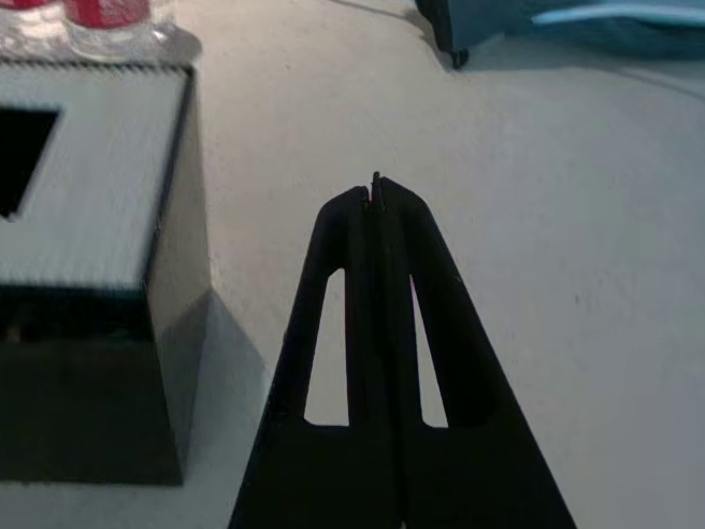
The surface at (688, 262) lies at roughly 461 mm from the camera.
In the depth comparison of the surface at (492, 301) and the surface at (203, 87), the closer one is the surface at (492, 301).
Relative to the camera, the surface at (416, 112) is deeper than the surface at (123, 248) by 319 mm.
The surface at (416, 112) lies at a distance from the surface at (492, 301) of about 191 mm.
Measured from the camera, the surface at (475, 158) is 515 mm away.
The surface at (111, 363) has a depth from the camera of 247 mm.
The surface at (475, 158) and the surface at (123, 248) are 341 mm apart.
